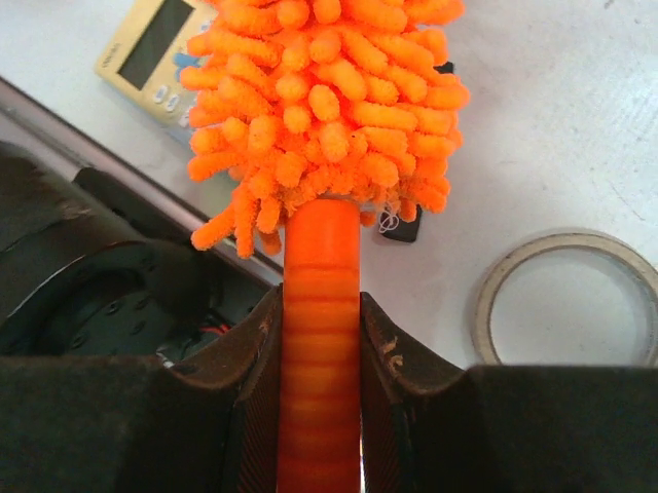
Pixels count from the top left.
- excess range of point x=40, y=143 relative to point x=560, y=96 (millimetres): 68
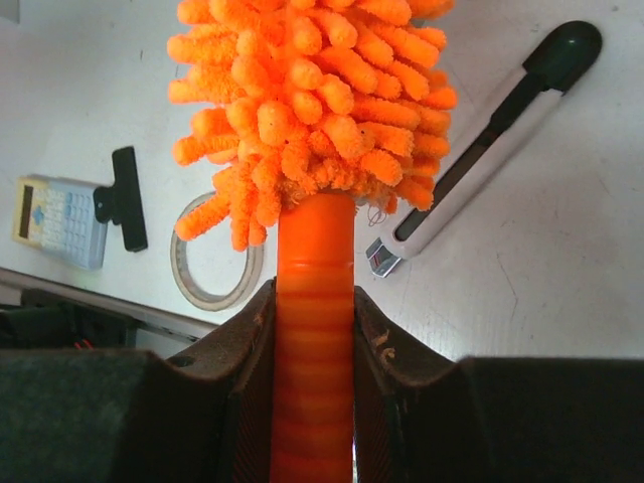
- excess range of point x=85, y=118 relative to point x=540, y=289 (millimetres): 212
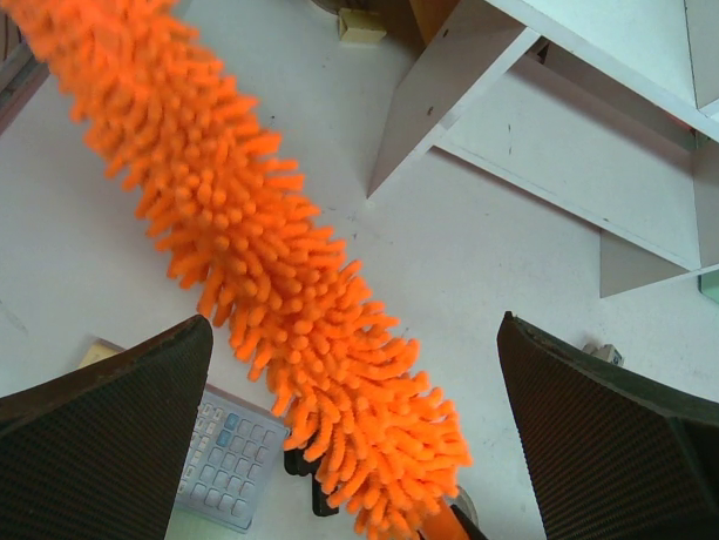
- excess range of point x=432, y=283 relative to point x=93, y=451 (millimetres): 393
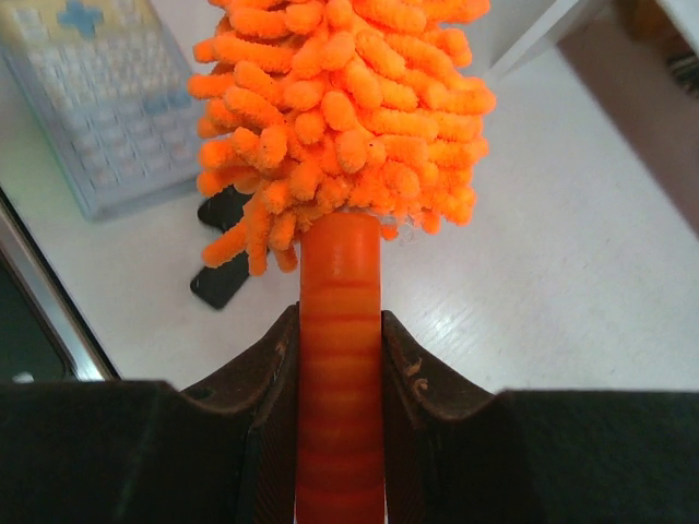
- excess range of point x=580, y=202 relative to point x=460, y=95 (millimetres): 228
